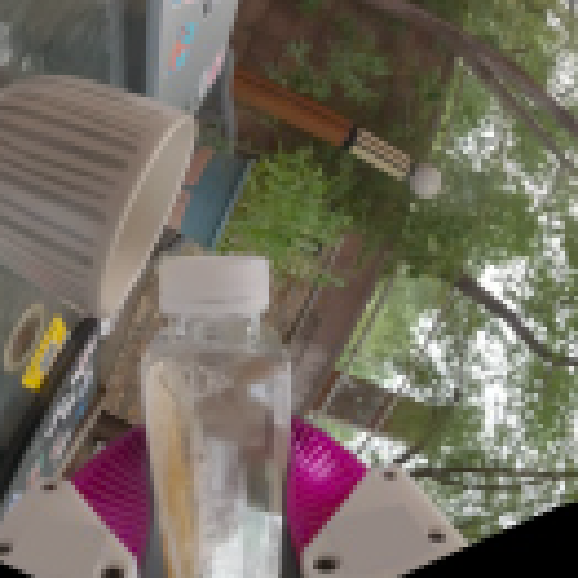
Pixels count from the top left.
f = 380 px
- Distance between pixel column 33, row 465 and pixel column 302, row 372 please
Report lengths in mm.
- 3193 millimetres
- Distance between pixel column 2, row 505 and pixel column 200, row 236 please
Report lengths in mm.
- 426 millimetres
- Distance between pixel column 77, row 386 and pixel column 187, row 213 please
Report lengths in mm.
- 276 millimetres
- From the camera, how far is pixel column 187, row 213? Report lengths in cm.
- 50.0 centimetres
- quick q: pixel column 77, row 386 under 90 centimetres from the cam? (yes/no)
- yes
